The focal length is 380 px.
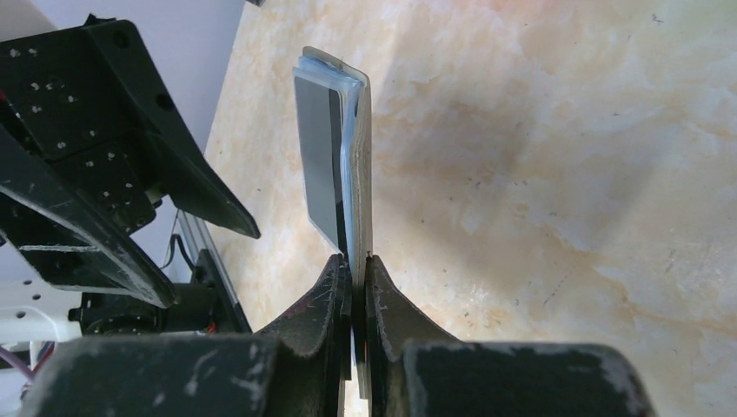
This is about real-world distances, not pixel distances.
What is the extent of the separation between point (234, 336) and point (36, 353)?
0.506 meters

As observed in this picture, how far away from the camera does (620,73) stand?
0.538 ft

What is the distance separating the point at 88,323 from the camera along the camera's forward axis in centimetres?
38.0

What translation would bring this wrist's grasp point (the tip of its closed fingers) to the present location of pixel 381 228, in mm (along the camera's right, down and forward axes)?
(13, -8, 126)

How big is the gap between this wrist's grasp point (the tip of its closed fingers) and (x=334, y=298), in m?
0.052

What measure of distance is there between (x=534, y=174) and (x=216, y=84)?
2.037 ft

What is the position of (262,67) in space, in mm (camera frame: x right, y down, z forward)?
(-138, -188, 490)

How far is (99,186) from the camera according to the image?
0.621ft

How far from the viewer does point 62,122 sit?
17.3 centimetres

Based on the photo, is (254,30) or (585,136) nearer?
(585,136)

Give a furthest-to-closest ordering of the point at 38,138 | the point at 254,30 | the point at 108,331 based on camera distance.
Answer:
the point at 254,30
the point at 108,331
the point at 38,138

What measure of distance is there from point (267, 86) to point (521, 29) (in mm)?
345

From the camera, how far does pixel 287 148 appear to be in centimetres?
40.9

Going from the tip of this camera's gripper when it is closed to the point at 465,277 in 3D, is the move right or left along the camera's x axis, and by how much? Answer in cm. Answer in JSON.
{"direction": "right", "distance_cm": 5.9}

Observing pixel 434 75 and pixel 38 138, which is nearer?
pixel 38 138

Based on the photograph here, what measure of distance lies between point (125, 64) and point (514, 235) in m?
0.209

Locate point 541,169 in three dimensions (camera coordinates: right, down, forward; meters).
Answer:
(0.087, -0.021, 0.187)

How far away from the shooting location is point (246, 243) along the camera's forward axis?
46.4 centimetres

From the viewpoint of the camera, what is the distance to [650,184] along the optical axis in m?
0.151

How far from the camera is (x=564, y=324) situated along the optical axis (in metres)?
0.170

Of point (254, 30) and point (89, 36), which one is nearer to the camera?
point (89, 36)

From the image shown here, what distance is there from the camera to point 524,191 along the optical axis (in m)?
0.193

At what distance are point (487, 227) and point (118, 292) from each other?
0.604ft

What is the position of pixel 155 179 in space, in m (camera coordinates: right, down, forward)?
(-0.123, -0.018, 0.215)

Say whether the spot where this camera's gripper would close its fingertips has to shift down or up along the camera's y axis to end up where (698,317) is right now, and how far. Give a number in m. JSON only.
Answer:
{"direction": "down", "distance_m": 0.018}

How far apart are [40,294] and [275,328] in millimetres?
434

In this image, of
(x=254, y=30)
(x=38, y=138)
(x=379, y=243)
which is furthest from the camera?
(x=254, y=30)
